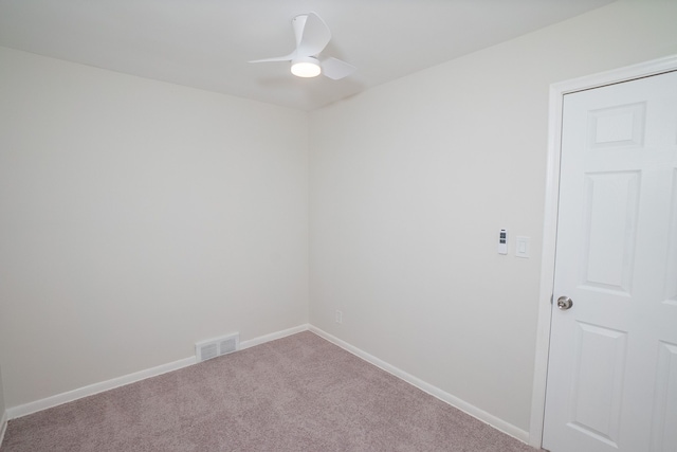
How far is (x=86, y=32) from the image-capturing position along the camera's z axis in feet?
6.26

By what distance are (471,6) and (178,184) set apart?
2.54 meters

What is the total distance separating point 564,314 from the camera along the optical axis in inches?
72.6

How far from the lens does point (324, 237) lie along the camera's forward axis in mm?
3510

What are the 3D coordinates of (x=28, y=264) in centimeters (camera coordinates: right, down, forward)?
(-220, 27, 223)

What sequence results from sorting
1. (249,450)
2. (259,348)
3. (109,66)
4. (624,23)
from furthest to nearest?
(259,348)
(109,66)
(249,450)
(624,23)

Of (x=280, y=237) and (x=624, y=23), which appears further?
(x=280, y=237)

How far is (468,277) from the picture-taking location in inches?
89.0

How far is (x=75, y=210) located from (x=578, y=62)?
344 centimetres

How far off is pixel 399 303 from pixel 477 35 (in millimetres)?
2039

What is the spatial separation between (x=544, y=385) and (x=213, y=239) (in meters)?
2.83

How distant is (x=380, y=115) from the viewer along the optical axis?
2.79 meters

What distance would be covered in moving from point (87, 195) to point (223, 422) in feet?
6.45

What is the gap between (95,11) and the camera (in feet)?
5.57

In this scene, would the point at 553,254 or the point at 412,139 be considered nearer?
the point at 553,254

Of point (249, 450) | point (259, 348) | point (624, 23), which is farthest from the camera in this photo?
point (259, 348)

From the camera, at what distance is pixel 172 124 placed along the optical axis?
9.04ft

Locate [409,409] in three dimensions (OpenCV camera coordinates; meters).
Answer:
(0.53, 1.35, 2.33)

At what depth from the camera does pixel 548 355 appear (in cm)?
190

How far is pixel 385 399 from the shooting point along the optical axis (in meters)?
2.44

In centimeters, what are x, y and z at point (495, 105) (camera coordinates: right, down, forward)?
(103, -79, 206)

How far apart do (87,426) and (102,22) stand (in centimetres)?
256

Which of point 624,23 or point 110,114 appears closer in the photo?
point 624,23
